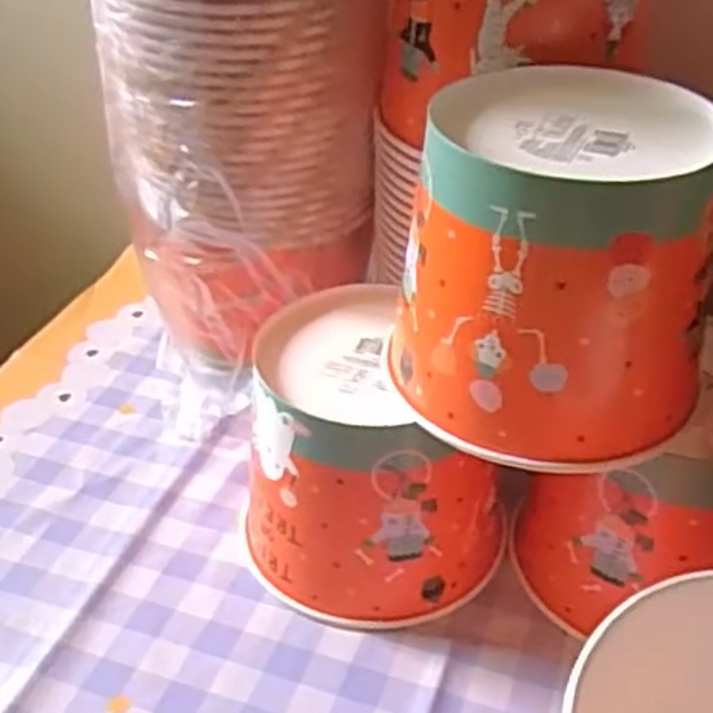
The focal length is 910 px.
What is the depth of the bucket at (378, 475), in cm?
51.0
